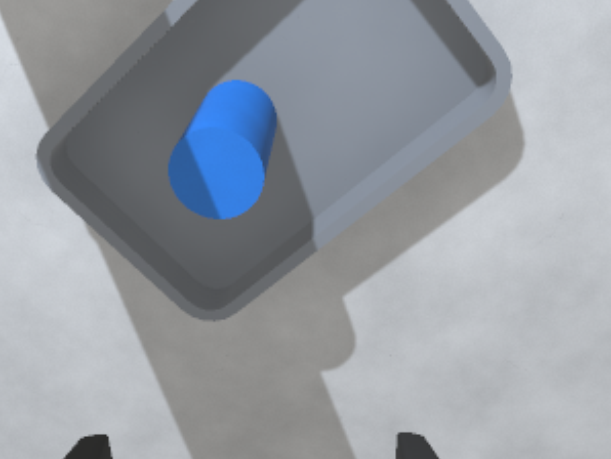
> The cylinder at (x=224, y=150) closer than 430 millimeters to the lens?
Yes.
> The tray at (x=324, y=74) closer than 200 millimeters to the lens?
No.
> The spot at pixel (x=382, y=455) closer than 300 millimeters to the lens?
No.
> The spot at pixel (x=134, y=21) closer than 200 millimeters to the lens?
No.
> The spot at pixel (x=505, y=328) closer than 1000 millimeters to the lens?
Yes.
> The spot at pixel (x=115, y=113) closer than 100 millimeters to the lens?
No.
